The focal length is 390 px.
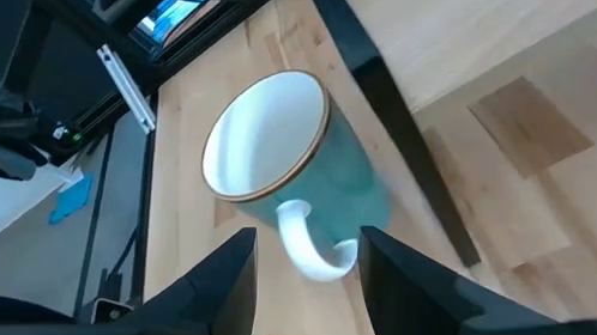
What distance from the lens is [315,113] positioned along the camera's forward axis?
0.721ft

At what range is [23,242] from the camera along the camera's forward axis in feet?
9.070

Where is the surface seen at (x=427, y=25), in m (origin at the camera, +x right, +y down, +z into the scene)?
(0.053, -0.058, 0.164)

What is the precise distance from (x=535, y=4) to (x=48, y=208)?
11.104ft

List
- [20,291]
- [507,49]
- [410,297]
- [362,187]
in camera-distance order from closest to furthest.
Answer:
1. [410,297]
2. [507,49]
3. [362,187]
4. [20,291]

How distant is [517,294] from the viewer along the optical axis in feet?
0.741

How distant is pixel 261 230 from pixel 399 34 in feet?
0.765

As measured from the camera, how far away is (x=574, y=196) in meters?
0.237

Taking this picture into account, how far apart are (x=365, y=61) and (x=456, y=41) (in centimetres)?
5.1

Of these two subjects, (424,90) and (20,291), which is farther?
(20,291)

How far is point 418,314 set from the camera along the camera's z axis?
0.072m

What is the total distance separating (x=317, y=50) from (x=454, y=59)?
0.329 metres

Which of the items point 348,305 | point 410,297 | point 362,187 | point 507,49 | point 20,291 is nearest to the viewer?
point 410,297

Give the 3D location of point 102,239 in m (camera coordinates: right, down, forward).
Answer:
(-1.115, 0.412, 2.131)

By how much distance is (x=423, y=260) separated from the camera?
84 millimetres

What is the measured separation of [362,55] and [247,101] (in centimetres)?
15.3

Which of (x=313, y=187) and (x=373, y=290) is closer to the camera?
(x=373, y=290)

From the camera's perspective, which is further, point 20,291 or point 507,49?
point 20,291

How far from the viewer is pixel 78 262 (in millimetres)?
2151

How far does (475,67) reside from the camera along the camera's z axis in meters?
0.140

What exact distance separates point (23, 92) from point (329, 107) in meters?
0.673

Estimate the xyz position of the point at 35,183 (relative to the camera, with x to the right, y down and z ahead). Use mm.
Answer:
(-2088, 127, 2943)

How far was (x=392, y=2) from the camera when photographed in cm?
18.4
